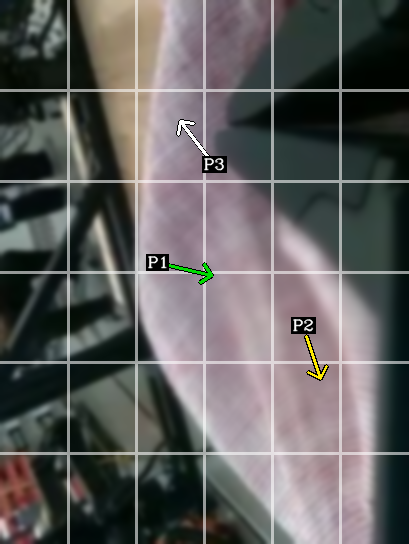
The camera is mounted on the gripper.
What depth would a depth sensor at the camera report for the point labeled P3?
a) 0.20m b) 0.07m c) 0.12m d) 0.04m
c
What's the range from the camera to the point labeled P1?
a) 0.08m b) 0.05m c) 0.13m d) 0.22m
c
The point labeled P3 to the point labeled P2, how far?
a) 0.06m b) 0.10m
a
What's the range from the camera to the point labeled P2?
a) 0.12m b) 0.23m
a
